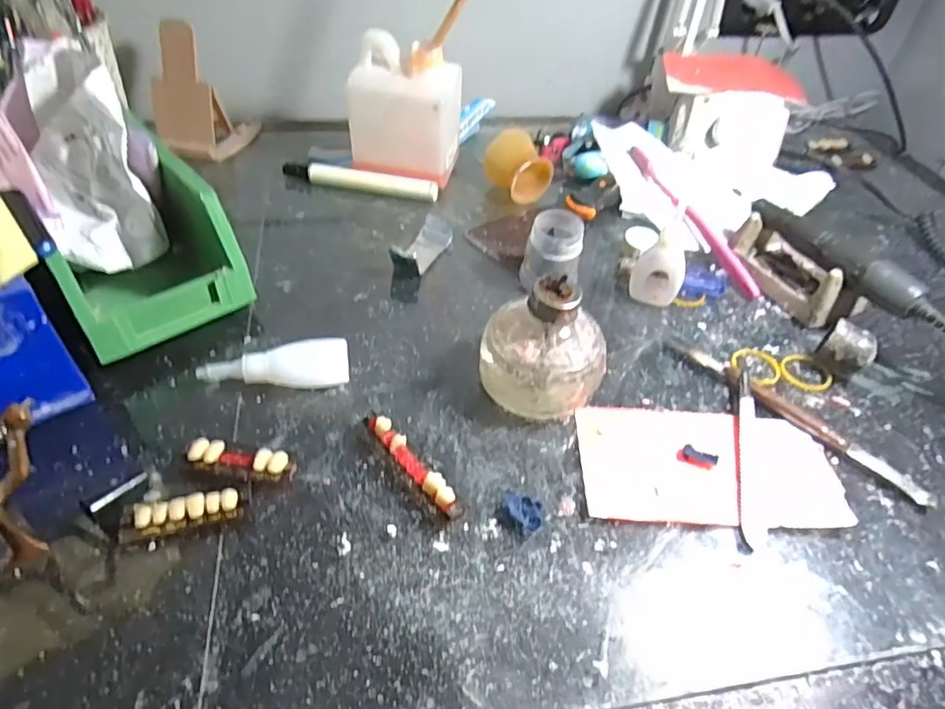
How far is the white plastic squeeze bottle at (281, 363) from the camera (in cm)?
36.6
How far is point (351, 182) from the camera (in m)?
0.524
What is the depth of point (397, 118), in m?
0.495
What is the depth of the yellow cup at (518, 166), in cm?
53.7
